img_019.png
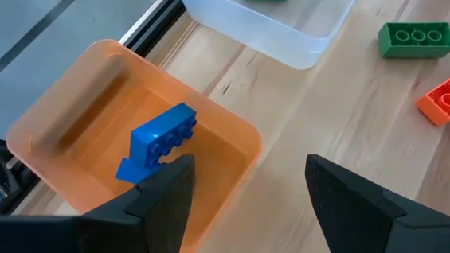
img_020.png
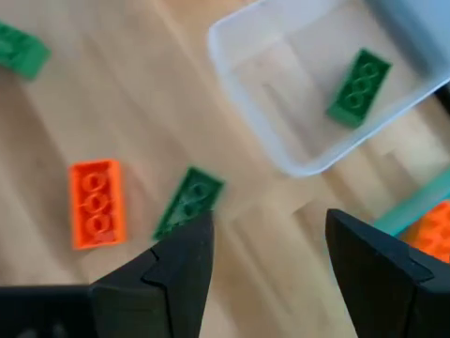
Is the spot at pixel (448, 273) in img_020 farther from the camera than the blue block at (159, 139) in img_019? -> No
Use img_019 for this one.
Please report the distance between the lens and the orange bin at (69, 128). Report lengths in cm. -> 27.2 cm
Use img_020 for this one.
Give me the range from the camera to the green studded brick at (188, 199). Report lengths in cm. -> 23.8 cm
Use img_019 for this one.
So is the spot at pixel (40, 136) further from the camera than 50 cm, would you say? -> No
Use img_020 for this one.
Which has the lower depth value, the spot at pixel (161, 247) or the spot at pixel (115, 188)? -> The spot at pixel (161, 247)
